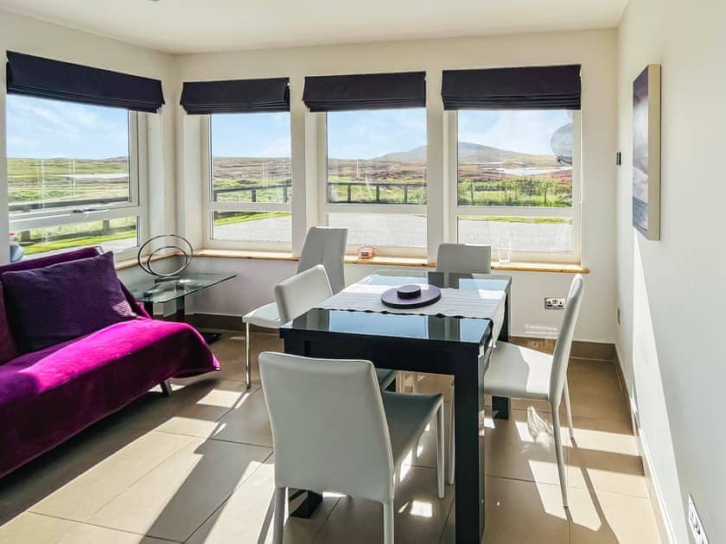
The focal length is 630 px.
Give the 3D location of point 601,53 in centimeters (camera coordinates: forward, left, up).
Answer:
(443, -167, 154)

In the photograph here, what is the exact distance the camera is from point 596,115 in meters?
4.47

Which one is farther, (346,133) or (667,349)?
(346,133)

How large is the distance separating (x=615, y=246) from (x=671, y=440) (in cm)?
249

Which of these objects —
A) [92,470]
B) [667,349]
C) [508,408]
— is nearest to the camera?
[667,349]

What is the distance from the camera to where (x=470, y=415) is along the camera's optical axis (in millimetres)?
2246

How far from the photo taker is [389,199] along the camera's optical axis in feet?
17.0

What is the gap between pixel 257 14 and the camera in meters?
4.03

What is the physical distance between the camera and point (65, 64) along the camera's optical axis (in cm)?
426

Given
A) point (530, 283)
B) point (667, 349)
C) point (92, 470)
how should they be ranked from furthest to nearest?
point (530, 283) > point (92, 470) > point (667, 349)

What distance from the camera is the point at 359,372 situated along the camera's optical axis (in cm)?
187

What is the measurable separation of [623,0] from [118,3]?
2995 mm

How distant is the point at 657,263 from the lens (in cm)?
254

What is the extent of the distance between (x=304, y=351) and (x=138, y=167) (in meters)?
3.47

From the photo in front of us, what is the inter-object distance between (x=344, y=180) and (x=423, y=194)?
68cm

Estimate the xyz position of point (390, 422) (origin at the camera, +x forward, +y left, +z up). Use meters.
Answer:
(2.36, -0.10, -0.57)

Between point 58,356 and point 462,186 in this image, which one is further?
point 462,186

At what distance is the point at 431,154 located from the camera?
4.83 metres

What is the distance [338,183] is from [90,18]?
7.14 feet

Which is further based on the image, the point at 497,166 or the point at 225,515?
the point at 497,166

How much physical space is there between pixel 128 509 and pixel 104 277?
177 cm

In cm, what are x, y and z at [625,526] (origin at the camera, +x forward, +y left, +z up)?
(247, -103, -100)

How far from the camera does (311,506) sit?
261 centimetres
